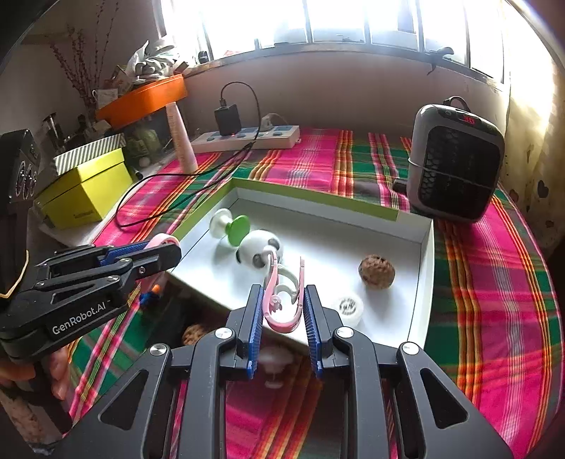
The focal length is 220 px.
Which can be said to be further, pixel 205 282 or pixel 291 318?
pixel 205 282

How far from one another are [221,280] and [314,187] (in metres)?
0.173

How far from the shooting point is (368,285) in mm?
166

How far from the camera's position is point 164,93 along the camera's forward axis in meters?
0.400

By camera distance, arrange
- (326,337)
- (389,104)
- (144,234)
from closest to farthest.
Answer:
(326,337) → (144,234) → (389,104)

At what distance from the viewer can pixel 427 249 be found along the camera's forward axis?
167mm

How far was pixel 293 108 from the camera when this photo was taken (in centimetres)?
48.3

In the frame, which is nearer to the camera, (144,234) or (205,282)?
(205,282)

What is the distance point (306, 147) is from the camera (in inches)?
15.39

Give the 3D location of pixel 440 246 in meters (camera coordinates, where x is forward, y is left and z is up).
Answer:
(0.190, -0.173, -0.011)

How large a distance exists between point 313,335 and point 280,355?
0.063 metres

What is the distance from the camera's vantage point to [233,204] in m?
0.283

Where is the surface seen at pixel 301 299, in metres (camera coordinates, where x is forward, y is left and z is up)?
(0.112, -0.011, -0.033)

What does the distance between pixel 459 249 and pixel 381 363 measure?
205 millimetres

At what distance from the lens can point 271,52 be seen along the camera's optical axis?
398 mm

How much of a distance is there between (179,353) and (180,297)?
4.24 inches

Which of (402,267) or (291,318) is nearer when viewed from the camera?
(291,318)

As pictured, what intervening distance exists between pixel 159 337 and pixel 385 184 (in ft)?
1.062

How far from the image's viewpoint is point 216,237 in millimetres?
229

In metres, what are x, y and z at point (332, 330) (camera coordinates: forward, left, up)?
(0.080, -0.021, -0.038)

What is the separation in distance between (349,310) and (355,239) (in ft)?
0.294

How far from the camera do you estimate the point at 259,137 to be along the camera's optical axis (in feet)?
1.304

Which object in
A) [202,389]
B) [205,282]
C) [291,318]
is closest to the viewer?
[202,389]
